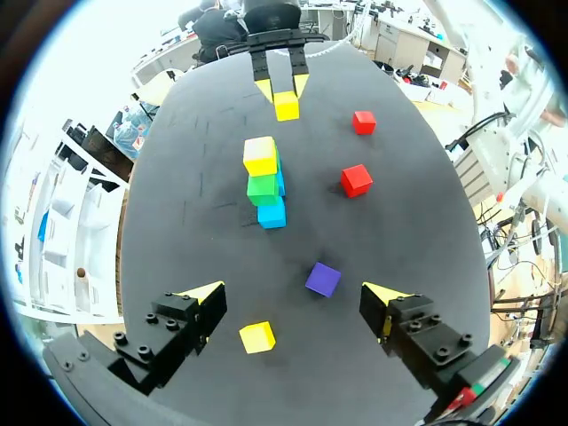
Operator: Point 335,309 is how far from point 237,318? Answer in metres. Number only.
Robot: 0.124
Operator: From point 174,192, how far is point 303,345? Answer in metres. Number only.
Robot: 0.315
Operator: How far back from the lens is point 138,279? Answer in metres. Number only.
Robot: 0.234
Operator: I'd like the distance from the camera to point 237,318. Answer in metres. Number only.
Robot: 0.209
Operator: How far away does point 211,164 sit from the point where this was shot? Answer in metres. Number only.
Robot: 0.292
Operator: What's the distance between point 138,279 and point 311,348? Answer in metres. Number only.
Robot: 0.306
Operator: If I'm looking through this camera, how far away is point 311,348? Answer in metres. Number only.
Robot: 0.189
